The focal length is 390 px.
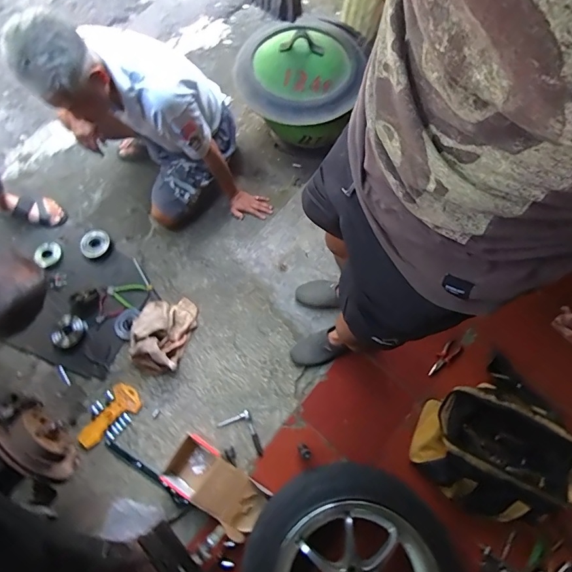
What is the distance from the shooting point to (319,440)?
1.282 meters

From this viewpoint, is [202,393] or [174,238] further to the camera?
[174,238]

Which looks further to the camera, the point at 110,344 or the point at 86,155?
the point at 86,155

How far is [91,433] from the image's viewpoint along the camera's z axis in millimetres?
1299

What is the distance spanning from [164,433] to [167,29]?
201.2 centimetres

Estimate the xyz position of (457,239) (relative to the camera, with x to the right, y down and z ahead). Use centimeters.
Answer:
(18.4, -5.0, 40.9)

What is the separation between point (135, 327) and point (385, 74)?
1.194m

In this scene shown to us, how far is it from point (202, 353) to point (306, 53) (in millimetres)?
1085

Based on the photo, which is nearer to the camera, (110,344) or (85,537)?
(85,537)

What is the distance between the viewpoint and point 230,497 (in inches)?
46.07

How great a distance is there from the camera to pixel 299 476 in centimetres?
120.8

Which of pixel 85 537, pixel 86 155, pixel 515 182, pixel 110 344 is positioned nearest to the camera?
pixel 515 182

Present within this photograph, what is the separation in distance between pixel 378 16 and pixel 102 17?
5.094 feet

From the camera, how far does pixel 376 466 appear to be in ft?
4.107

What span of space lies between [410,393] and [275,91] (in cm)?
113.4

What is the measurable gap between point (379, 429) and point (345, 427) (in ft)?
0.378

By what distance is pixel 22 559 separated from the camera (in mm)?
1110

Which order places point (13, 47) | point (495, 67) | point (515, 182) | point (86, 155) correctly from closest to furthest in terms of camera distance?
point (495, 67)
point (515, 182)
point (13, 47)
point (86, 155)

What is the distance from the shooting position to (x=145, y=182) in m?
1.716

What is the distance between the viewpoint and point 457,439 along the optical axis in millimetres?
1257

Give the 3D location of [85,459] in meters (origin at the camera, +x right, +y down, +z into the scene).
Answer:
(-0.651, 0.566, 1.286)

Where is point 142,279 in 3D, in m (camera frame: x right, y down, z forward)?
(-0.555, -0.027, 1.518)

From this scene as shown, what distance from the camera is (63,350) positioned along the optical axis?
139.3 cm
